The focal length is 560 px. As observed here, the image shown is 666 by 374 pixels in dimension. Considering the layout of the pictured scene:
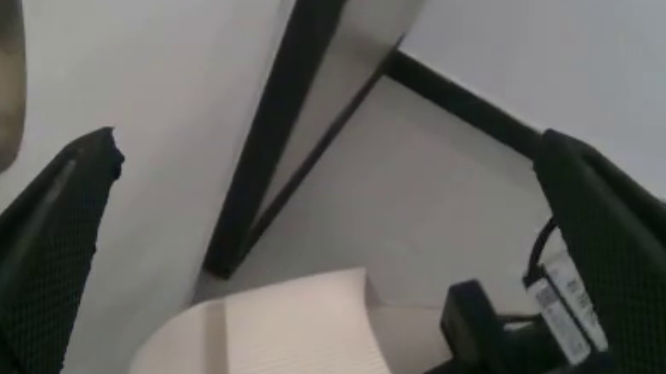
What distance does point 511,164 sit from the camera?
1.244 metres

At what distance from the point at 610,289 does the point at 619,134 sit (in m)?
1.108

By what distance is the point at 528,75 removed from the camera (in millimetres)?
1071

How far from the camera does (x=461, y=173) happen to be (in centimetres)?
117.3

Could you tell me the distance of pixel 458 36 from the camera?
1.065 m

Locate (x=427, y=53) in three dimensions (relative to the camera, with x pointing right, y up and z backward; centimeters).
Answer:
(18.3, 26.3, -110.2)

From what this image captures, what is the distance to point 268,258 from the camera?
0.877 m

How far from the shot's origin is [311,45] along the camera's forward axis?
43.7 cm

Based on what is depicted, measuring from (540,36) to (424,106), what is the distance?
30.8 centimetres

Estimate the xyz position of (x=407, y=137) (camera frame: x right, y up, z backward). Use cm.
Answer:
(15.1, 10.4, -117.5)

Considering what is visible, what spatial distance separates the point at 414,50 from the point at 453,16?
0.103 metres

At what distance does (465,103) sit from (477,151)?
0.134 meters

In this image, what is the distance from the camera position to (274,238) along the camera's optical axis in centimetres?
90.4

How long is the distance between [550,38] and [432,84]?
23.4 cm

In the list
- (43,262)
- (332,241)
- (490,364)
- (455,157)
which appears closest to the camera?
(43,262)

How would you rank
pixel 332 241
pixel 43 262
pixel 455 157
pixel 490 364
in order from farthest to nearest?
pixel 455 157
pixel 332 241
pixel 490 364
pixel 43 262

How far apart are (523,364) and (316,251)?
0.672 meters

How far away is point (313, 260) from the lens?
2.979 ft

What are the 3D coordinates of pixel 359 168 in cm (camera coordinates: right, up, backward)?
(4.7, 3.7, -107.1)

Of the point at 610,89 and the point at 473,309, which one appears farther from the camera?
the point at 610,89

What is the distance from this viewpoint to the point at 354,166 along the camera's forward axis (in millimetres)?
1069

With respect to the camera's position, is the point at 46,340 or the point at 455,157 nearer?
the point at 46,340

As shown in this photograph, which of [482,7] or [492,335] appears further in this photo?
[482,7]
